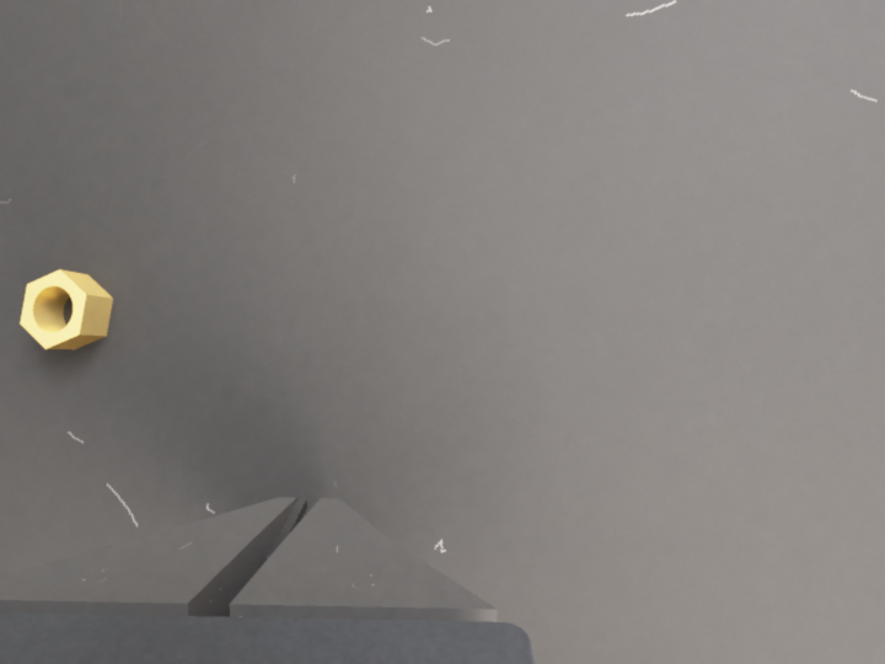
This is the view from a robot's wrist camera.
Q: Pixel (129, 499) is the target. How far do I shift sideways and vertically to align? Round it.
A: Move 2 inches to the left and 0 inches up.
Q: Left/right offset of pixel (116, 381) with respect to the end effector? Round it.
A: Close to 2 inches to the left.
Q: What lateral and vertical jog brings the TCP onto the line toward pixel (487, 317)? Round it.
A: 1 inch to the right and 2 inches up.
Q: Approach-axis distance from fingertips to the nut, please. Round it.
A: Still 1 inch.
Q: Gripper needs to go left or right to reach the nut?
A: Left, I think.
